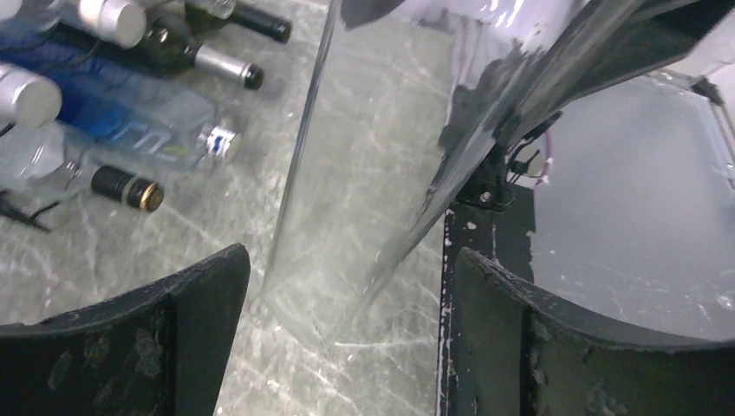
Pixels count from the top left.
Please determine whether the spot at pixel x=204, y=145 is closer to the camera than the spot at pixel x=273, y=73.
Answer:
Yep
Answer this for the image: the spot at pixel x=340, y=375 closer to the camera than the spot at pixel x=230, y=272?
Answer:
Nope
The spot at pixel x=475, y=349 is how far from the camera in centimetres?
Answer:
12.4 centimeters
Depth of the spot at pixel x=599, y=336 from the viewer in centimetres?
Answer:
6.8 centimeters
i need the depth for the spot at pixel x=100, y=113
(in centimetres)
Answer:
35.5 centimeters
how far the spot at pixel x=273, y=73 from the spot at pixel x=340, y=375
(in centimetres)
Answer:
37.9 centimeters
Distance, the spot at pixel x=204, y=145 to the spot at pixel x=100, y=113 in centimetres?
Answer:
10.3 centimeters
